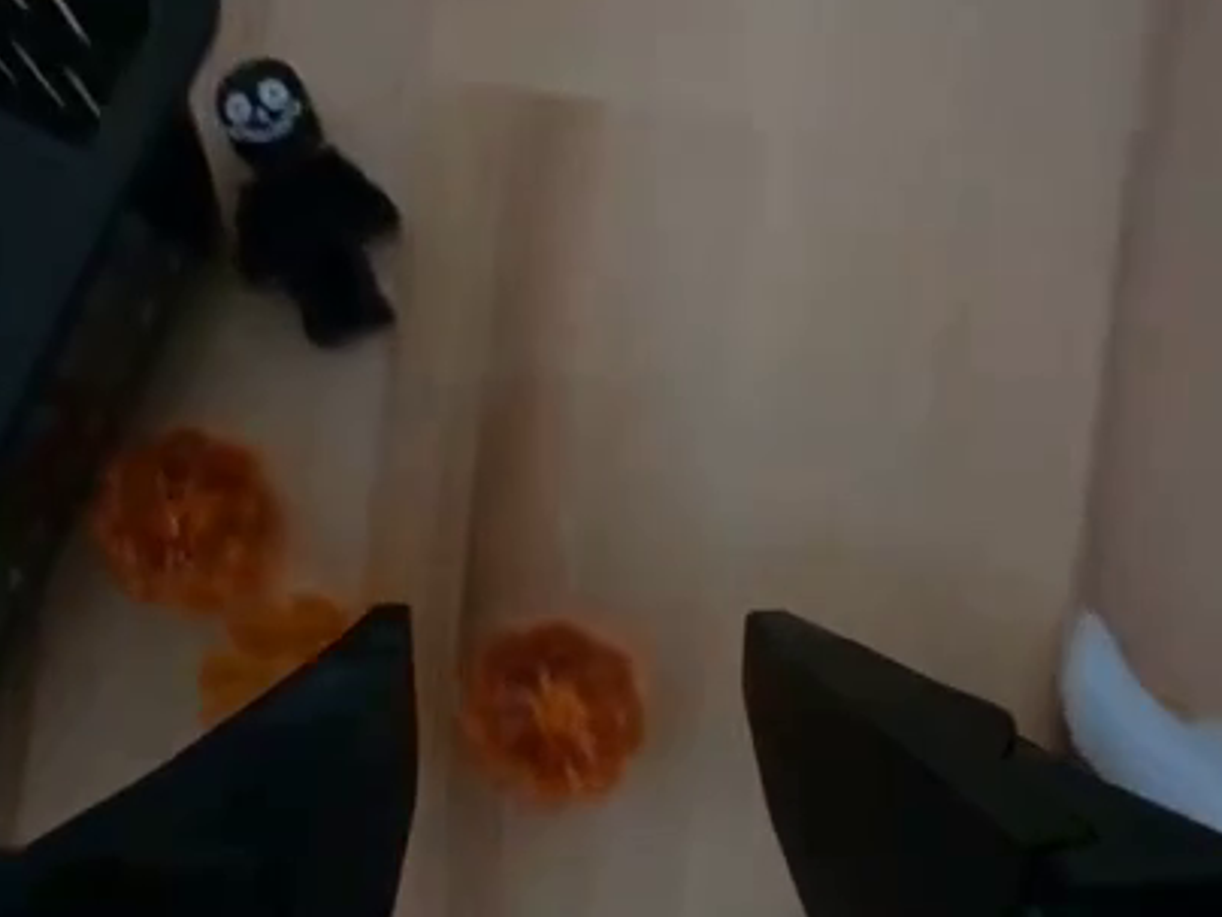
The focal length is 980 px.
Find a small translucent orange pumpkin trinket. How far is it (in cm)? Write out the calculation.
Position in the image: (555, 709)
Edges: (476, 667), (631, 755)
Size in the image = sqrt((631 - 476)**2 + (755 - 667)**2) = 178 px
Real size ~ 2.3 cm
Distance = focal length * real size / size in the image = 980 * 2.3 / 178 = 12.7 cm
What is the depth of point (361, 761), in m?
0.07
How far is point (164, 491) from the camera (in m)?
0.12
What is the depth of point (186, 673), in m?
0.13
